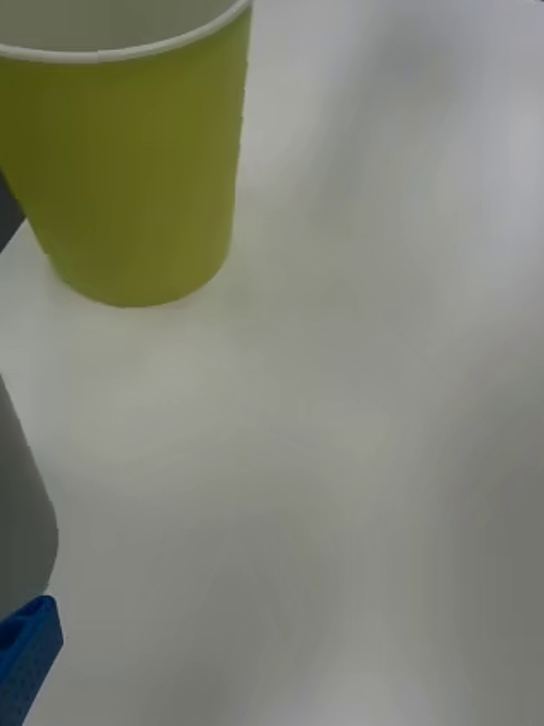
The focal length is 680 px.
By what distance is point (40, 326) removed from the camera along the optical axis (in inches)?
21.76

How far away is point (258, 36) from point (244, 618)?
64.8 cm

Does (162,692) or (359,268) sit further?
(359,268)

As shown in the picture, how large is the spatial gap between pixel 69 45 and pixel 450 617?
0.500m

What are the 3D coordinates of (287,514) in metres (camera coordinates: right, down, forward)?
(0.011, 0.106, 0.465)

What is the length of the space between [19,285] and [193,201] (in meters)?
0.181

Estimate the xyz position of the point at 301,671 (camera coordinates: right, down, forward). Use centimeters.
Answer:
(1.8, 19.3, 40.5)

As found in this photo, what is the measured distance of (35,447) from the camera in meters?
0.490

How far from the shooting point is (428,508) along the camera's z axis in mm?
470

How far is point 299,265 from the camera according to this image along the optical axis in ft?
1.962

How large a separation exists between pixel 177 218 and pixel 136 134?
0.086 metres

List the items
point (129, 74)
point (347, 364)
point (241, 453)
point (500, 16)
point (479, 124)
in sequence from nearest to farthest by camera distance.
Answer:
point (129, 74)
point (241, 453)
point (347, 364)
point (479, 124)
point (500, 16)

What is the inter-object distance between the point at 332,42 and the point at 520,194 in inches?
11.71

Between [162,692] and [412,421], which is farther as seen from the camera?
[412,421]

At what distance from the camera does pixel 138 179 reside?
0.450m

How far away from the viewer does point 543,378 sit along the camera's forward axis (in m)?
0.538

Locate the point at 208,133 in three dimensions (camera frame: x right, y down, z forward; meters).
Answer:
(-0.040, -0.147, 0.452)

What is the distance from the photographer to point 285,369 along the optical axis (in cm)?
53.5

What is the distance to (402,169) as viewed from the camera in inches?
26.63

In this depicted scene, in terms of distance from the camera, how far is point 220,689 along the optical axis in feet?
1.308

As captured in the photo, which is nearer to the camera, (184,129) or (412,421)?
(184,129)

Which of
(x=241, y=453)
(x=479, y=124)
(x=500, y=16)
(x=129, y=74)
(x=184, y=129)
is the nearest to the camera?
(x=129, y=74)

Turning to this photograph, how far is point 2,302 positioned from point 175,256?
15.3 centimetres
